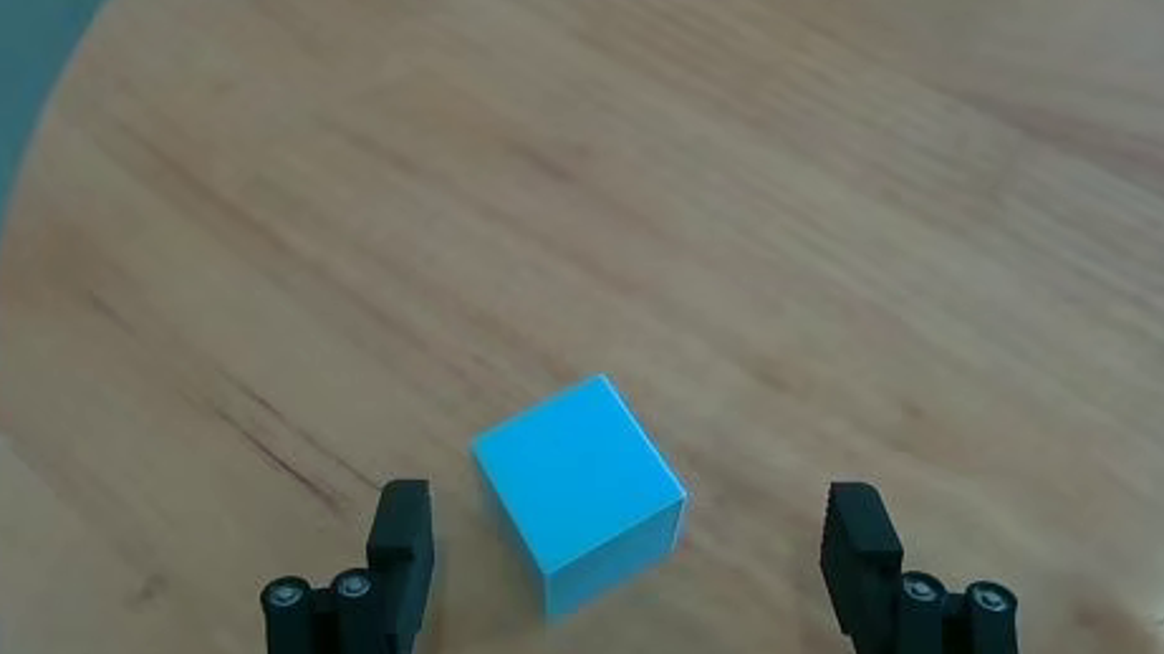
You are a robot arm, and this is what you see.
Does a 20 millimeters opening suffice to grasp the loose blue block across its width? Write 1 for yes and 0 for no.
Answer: 0
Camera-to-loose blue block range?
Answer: 180 millimeters
